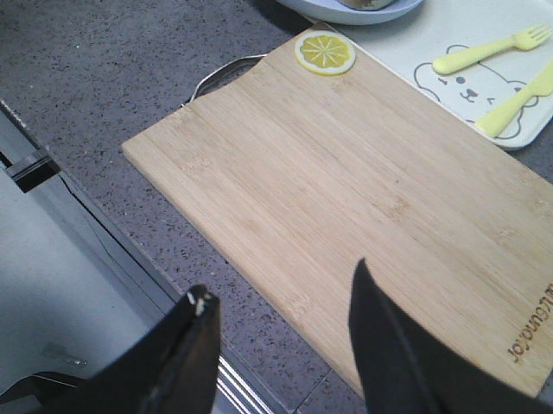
I need to line up with the yellow fork located at (492, 50). How far sideways?
[A] right by 223 millimeters
[B] left by 223 millimeters
A
Tell me whether the jaws would still fall short of the yellow fork located at (492, 50) once pushed 700 millimeters along their axis.
[A] Yes
[B] No
B
